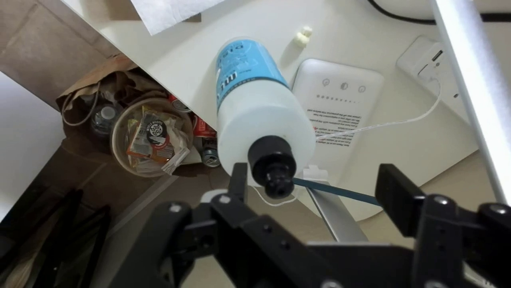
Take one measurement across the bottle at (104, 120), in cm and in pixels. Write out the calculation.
Physical size ≈ 5.0 cm
Opposite edges: (92, 115), (113, 124)
Size in pixels = √((113 − 92)² + (124 − 115)²) = 23 px
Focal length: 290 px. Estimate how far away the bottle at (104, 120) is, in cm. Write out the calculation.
Distance = focal length × physical size ÷ size in pixels = 290 × 5.0 ÷ 23 = 63.0 cm
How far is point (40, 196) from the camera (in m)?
1.273
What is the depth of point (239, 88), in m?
0.197
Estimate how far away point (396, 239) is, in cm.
45.5
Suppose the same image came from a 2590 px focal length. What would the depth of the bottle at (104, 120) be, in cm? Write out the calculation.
Distance = focal length × physical size ÷ size in pixels = 2590 × 5.0 ÷ 23 = 563.0 cm
